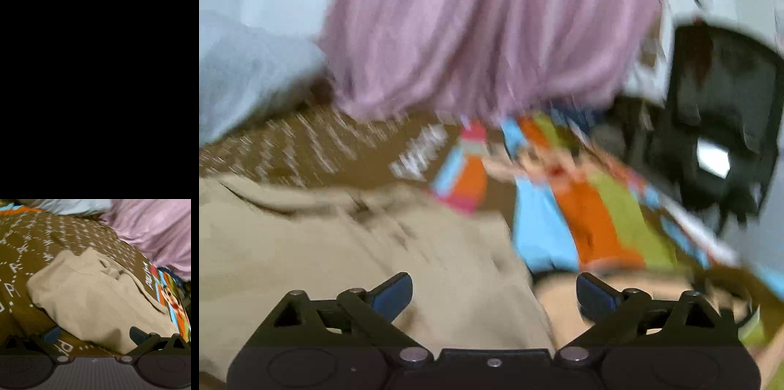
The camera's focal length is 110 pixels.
<question>Quick one: depth of the brown patterned bedspread seen at 12,257 (inches)? No need to be exact.</question>
<answer>6 inches</answer>
<question>Can you tell if the spot at pixel 62,258 is more than 20 inches away from the camera? Write 1 for yes and 0 for no.</question>
<answer>0</answer>
<question>If you measured from the camera, how much farther would the pink curtain seen at 167,236 be than the spot at pixel 24,255 (inches)? No need to be exact.</question>
<answer>29 inches</answer>
<question>Which is nearer to us in this shot, the spot at pixel 184,259 or the spot at pixel 10,259?</question>
<answer>the spot at pixel 10,259</answer>
<question>Compare the depth of the spot at pixel 161,233 and the spot at pixel 43,258. Which is farther?</question>
<answer>the spot at pixel 161,233</answer>
<question>Can you tell how far the spot at pixel 139,230 is from the camera (inches)? No need to be exact.</question>
<answer>35 inches</answer>
